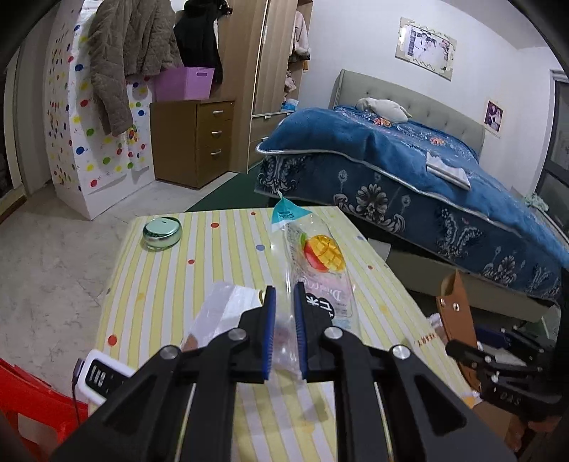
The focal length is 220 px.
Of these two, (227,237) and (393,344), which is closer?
(393,344)

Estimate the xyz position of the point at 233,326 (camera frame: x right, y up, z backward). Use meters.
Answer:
(-0.054, -0.092, -0.218)

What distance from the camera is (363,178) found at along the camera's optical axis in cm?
52.5

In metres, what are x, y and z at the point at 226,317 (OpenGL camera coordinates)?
(-0.063, -0.085, -0.226)

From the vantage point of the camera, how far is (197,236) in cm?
34.5

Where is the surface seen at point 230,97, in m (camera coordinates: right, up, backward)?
(-0.373, 1.000, -1.268)

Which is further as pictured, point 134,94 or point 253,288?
point 134,94

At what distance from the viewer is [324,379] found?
2.45 inches

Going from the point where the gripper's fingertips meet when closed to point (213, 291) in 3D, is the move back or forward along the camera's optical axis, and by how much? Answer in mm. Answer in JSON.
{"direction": "forward", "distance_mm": 122}

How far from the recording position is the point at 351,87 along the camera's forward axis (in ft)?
6.046

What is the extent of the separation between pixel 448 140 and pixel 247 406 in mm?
2468

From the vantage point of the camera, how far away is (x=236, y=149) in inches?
59.04

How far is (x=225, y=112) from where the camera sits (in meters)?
1.244

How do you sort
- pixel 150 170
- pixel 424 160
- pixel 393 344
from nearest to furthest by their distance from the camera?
pixel 393 344 < pixel 424 160 < pixel 150 170

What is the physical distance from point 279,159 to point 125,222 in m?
0.977

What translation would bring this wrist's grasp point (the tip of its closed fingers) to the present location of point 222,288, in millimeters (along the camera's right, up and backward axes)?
(-75, -24, -128)

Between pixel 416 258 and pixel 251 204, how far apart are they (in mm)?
917

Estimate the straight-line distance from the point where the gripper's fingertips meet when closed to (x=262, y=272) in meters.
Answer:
0.177

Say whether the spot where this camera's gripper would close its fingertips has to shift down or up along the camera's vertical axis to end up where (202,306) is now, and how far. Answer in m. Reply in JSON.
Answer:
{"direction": "down", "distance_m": 0.042}

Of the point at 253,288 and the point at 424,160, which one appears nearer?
the point at 253,288

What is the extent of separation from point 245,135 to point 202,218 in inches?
49.79

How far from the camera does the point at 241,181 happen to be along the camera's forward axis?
1.490 metres

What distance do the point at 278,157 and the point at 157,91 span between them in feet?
3.892

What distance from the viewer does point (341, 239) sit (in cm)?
39.5

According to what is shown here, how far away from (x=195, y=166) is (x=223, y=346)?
1.392 m

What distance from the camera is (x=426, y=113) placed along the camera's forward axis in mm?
1688

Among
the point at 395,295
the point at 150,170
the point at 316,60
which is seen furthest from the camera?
the point at 316,60
